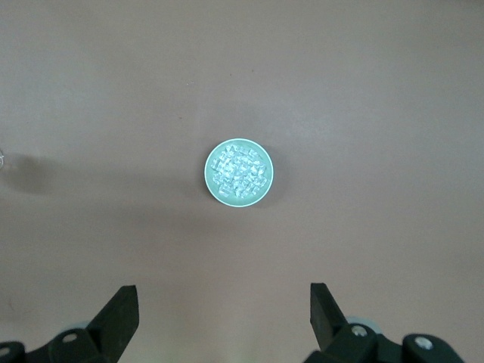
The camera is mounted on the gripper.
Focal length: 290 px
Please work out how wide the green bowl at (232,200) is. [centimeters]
13.6 centimeters

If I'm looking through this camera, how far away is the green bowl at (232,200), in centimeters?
59.9 centimeters

